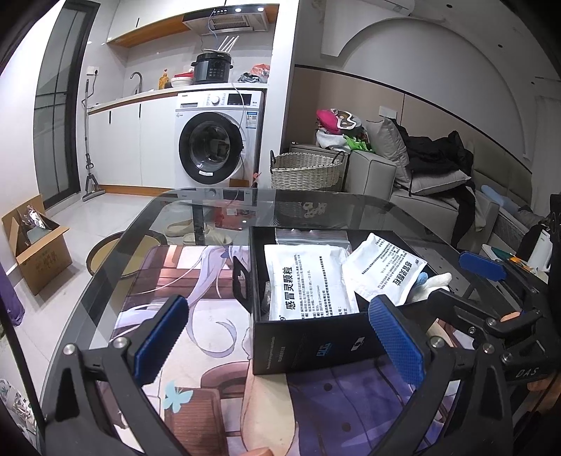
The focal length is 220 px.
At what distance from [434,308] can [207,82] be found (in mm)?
1623

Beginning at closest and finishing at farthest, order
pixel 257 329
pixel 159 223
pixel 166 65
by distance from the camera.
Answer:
pixel 257 329 < pixel 159 223 < pixel 166 65

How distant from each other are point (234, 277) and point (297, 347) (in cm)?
7.0

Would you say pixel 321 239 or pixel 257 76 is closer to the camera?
pixel 321 239

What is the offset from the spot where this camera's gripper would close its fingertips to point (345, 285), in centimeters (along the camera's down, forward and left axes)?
(0.8, 3.6, -5.4)

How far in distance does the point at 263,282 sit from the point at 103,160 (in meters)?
2.201

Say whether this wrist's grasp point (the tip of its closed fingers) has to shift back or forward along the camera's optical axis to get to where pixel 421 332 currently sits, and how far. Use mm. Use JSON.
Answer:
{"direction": "back", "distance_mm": 62}

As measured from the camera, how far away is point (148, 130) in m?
1.328

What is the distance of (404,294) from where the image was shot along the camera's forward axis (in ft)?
0.497

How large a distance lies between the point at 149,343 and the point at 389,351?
103 millimetres

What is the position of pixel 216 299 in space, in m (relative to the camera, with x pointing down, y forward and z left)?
(0.070, 0.216, 0.067)

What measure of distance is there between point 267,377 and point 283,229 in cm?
13.9

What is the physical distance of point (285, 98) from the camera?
3.800 feet

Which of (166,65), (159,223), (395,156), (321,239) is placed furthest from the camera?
(166,65)

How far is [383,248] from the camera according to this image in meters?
0.199

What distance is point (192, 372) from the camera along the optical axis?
13.8 centimetres

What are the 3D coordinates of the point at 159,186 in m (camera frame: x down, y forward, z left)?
(-0.391, 1.560, 0.998)

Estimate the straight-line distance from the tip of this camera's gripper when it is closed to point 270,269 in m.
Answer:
0.038

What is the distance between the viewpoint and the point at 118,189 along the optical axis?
1.590 meters

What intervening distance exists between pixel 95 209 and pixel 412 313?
2.041 m

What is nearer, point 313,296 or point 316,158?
point 313,296

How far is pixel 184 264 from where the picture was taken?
25.8 centimetres

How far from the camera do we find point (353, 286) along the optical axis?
16.7cm

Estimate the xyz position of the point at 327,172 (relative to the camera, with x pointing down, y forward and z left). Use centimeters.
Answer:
(-34.3, 117.2, -27.0)

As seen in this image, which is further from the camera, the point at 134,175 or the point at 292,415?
the point at 134,175

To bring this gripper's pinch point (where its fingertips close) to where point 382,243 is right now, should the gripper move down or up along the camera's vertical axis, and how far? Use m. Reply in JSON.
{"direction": "up", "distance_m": 0.024}

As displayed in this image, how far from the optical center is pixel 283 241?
0.668ft
